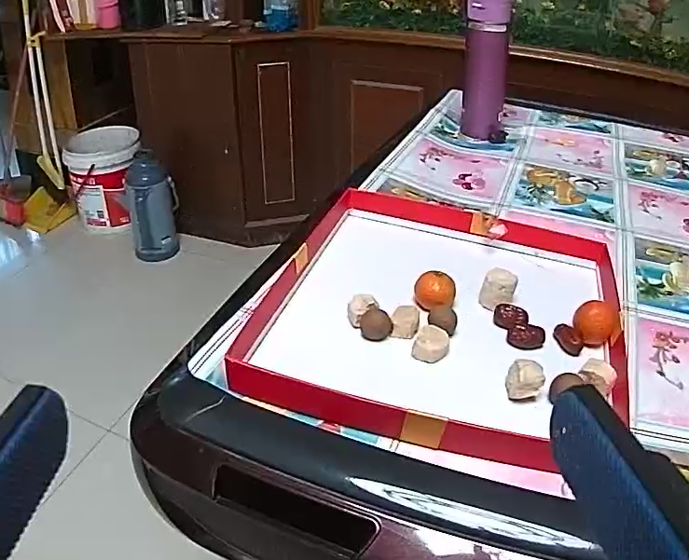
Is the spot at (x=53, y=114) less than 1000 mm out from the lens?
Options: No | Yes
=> No
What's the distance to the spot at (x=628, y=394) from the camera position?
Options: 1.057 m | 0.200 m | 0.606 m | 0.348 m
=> 0.348 m
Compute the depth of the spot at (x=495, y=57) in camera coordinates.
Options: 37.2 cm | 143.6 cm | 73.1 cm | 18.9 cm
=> 73.1 cm
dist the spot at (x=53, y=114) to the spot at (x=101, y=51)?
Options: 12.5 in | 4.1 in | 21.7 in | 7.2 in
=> 12.5 in
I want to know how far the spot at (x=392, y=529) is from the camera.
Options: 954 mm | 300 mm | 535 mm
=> 300 mm
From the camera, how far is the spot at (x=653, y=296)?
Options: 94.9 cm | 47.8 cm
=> 47.8 cm
